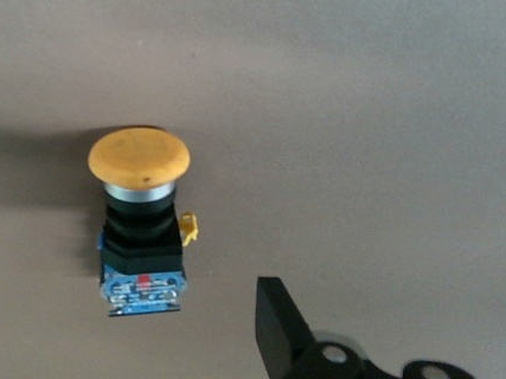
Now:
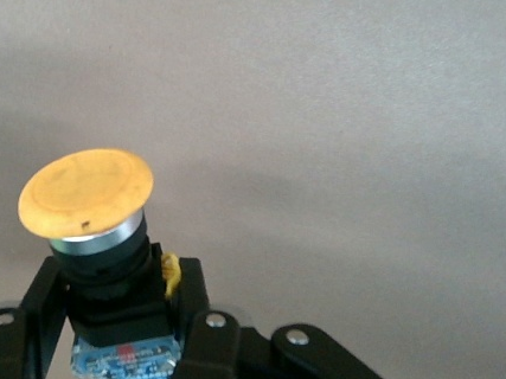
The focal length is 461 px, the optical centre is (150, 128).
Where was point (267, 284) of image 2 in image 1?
[361, 269]
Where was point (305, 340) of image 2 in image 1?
on the gripper
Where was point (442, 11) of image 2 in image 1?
out of view
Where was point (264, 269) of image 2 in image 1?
[360, 257]
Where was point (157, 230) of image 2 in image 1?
[252, 239]
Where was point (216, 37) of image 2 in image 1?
[322, 30]
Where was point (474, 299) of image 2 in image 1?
out of view
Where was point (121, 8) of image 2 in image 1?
[205, 7]
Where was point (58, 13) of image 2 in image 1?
[124, 22]
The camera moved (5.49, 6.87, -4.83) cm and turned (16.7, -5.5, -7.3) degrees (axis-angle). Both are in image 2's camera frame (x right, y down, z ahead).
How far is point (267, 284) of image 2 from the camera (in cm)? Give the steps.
Match in image 1: (361, 269)
Lens distortion: small
With the camera's turn undone = (361, 269) rotated by (-16.7, 5.5, 7.3) degrees = (424, 486)
Parallax in y = 486 - 284 = 202 px
Pixels from centre = 486 - 128 = 358 px
Depth = (focal length * move down - pixels from centre * move ahead) / parallax = (461 * 6.87 - 358 * (-4.83)) / 202 = (3167.07 - (-1729.14)) / 202 = 4896.21 / 202 = 24.2 cm
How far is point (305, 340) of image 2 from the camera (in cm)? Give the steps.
Match in image 1: it moves with the camera, so can't triangulate
Estimated depth: about 10.6 cm
